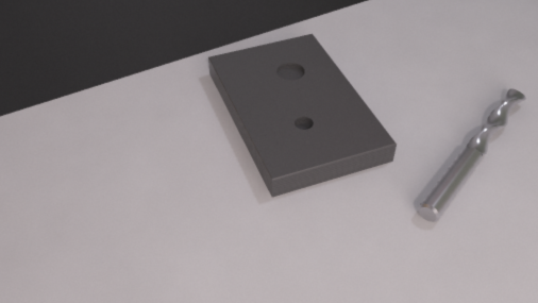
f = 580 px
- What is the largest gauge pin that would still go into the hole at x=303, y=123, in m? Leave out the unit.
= 0.011
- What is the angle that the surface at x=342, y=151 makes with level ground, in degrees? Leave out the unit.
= 0
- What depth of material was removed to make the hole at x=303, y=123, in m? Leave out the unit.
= 0.005
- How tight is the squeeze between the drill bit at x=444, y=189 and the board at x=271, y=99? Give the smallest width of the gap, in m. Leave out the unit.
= 0.028
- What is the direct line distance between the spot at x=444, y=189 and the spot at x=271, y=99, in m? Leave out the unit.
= 0.109
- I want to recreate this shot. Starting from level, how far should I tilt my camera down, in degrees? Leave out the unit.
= 46
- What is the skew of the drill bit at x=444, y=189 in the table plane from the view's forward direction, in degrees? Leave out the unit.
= 38
